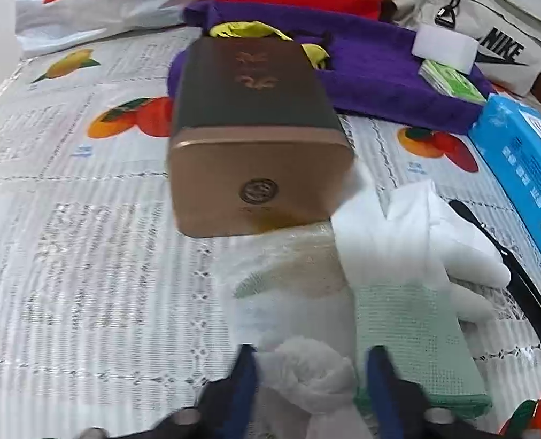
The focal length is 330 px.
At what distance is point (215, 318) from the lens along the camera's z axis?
0.464 feet

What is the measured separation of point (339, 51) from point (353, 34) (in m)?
0.062

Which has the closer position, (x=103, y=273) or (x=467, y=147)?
(x=103, y=273)

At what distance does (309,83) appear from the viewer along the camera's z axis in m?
0.163

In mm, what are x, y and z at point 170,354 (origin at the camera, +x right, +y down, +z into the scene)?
(-45, 56, 128)

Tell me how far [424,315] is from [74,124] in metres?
0.276

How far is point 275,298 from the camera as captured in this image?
0.151 m

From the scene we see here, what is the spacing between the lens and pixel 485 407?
0.105 metres

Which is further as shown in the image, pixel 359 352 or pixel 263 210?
pixel 263 210

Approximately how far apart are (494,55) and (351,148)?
46.3 cm

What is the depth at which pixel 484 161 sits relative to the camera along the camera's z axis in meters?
0.259

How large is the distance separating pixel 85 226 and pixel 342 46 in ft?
1.145

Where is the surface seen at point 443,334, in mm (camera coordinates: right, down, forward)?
(81, 52, 131)

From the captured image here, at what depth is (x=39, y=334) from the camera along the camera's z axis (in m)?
0.124

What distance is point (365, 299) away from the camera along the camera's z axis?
14.5 cm

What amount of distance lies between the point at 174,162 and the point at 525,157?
258 millimetres

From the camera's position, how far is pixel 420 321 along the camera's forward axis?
13.6 centimetres

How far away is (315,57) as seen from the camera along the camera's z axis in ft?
0.875

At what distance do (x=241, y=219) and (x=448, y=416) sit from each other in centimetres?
12.6

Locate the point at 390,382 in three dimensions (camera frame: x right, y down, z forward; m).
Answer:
(0.035, 0.047, 0.083)

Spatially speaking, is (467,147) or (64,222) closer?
(64,222)

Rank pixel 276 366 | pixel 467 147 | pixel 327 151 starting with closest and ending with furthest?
pixel 276 366 < pixel 327 151 < pixel 467 147

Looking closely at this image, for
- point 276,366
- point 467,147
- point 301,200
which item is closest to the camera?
point 276,366
